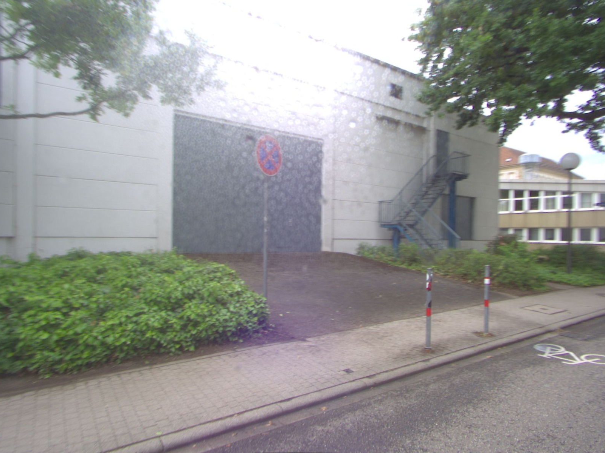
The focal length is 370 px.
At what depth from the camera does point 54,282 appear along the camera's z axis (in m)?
4.79

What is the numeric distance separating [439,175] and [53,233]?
15.7 m

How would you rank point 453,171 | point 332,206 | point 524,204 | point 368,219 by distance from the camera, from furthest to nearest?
point 524,204 → point 453,171 → point 368,219 → point 332,206

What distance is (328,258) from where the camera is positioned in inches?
482

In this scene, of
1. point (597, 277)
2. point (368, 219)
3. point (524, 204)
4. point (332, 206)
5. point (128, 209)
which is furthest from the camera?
point (524, 204)

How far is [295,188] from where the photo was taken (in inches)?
547

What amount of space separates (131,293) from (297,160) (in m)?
10.0

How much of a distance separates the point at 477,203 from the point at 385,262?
34.2 ft

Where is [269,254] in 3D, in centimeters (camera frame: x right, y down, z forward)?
(-108, 87, 1201)

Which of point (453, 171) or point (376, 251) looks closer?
point (376, 251)

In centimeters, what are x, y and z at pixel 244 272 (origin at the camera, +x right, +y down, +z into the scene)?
(-140, 108, 892)

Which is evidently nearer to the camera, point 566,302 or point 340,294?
point 340,294

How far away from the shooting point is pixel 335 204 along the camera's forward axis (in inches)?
587

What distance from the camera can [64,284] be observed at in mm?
4505

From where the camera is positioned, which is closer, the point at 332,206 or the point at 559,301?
the point at 559,301

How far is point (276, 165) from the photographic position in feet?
18.5

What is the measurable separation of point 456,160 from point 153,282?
17908 millimetres

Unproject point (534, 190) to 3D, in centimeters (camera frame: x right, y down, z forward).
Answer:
(1984, -295, 3237)

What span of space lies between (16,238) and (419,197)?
15.5 m

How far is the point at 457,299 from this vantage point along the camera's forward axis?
26.4ft

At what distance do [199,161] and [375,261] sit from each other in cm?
654

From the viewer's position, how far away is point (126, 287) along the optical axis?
476cm

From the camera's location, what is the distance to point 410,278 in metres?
10.0
